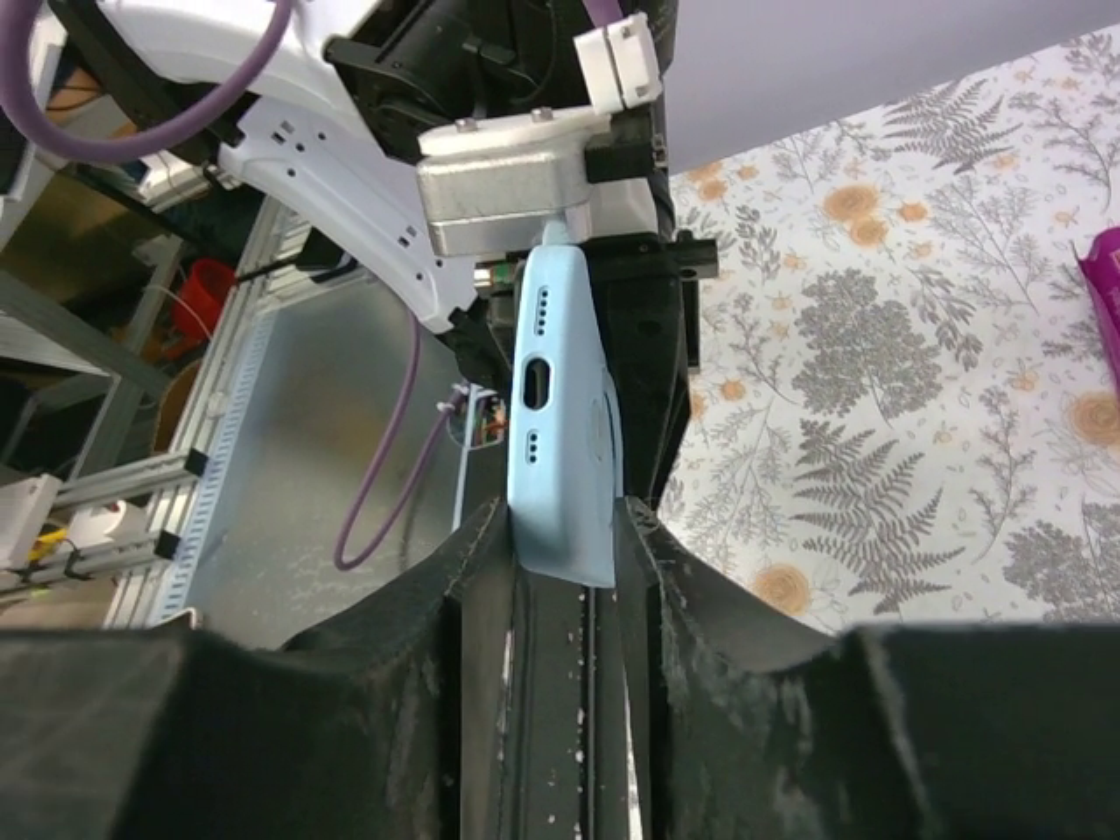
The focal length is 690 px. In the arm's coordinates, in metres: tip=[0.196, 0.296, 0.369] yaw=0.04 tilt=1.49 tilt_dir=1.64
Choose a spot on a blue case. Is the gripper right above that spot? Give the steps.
Blue case: pixel (566, 436)
Spot straight below the gripper: (790, 766)
Gap right in the image ≈ 0.007 m (as if seen from straight overhead; perspective puts the point's pixel left of the landing spot)
Gap up in the image ≈ 0.014 m
Image right, in the arm's axes = (cos(yaw), sin(yaw)) = (cos(0.04), sin(0.04)) = (0.999, 0.040)
Image up, in the arm's axes = (-sin(yaw), cos(yaw)) = (-0.040, 0.999)
Move = gap right × image right + gap up × image up = 0.007 × (0.999, 0.040) + 0.014 × (-0.040, 0.999) = (0.006, 0.014) m
Goal = tip + move = (0.196, 0.296) + (0.006, 0.014) = (0.202, 0.310) m
Length of the move = √(0.006² + 0.014²) = 0.015 m
Lined up (within 0.02 m)? 0.015 < 0.02, so yes
